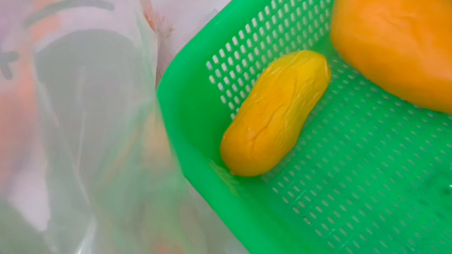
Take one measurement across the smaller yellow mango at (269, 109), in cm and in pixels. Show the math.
Actual span ≈ 5.1 cm
Edges: (248, 96), (302, 129)
Apparent span = √((302 − 248)² + (129 − 96)²) = 63 px
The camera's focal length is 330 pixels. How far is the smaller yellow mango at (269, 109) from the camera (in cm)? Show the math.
Depth = focal length × actual span ÷ apparent span = 330 × 5.1 ÷ 63 = 26.7 cm
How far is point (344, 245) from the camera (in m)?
0.245
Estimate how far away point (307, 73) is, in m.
0.270
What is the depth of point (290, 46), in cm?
30.5
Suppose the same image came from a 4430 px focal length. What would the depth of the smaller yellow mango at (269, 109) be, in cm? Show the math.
Depth = focal length × actual span ÷ apparent span = 4430 × 5.1 ÷ 63 = 358.6 cm
